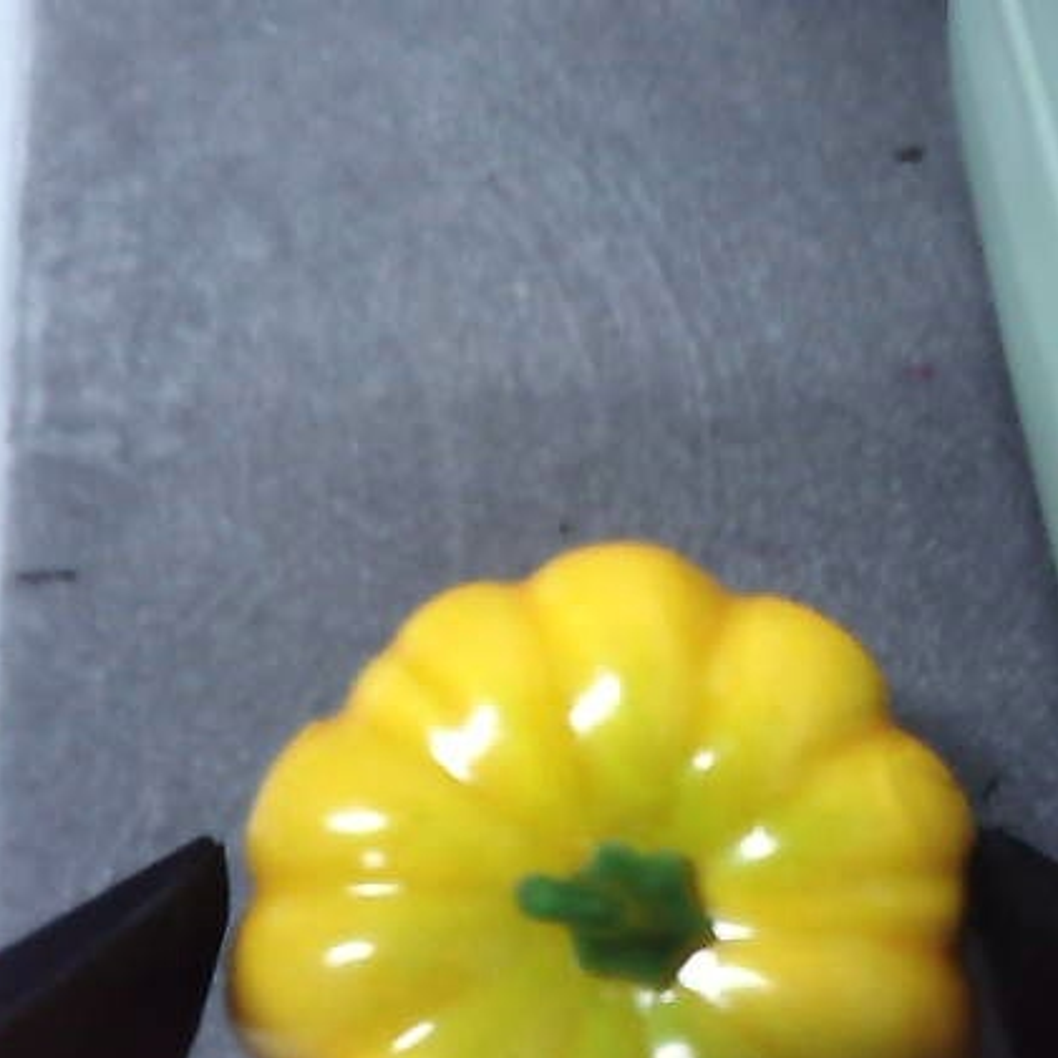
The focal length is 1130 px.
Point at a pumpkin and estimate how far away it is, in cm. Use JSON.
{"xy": [605, 882], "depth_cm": 10.4}
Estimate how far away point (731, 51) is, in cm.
20.2
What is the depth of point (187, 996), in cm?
11.2
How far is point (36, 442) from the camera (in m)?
0.179
